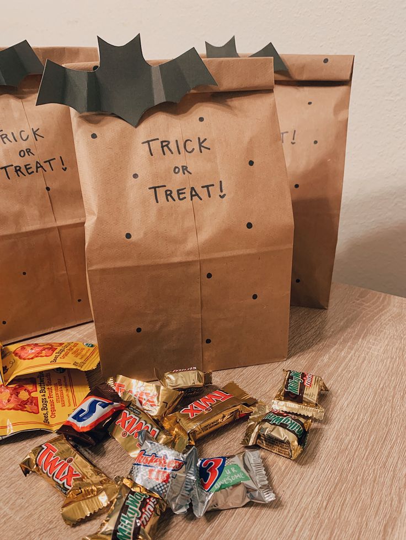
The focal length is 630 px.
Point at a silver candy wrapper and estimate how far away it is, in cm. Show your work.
Pixel: (165, 472)
Edge pixels: (138, 434), (189, 503)
Span in the image = √((189 − 138)² + (503 − 434)²) = 86 px
True span ≈ 4.7 cm
Distance = focal length × true span ÷ span in the image = 630 × 4.7 ÷ 86 = 34.4 cm
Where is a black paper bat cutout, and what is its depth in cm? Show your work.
Pixel: (124, 82)
Edge pixels: (39, 90), (210, 74)
Span in the image = √((210 − 39)² + (90 − 74)²) = 172 px
True span ≈ 11.1 cm
Distance = focal length × true span ÷ span in the image = 630 × 11.1 ÷ 172 = 40.7 cm
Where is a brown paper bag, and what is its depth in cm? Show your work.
Pixel: (190, 226)
Edge pixels: (177, 367), (199, 59)
Span in the image = √((199 − 177)² + (367 − 59)²) = 309 px
True span ≈ 21.0 cm
Distance = focal length × true span ÷ span in the image = 630 × 21.0 ÷ 309 = 42.8 cm
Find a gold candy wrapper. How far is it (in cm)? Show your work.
Pixel: (70, 478)
Edge pixels: (35, 447), (103, 507)
Span in the image = √((103 − 35)² + (507 − 447)²) = 91 px
True span ≈ 5.2 cm
Distance = focal length × true span ÷ span in the image = 630 × 5.2 ÷ 91 = 36.0 cm
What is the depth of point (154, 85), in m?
0.416
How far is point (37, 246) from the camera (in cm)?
47.6
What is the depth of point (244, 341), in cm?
45.9
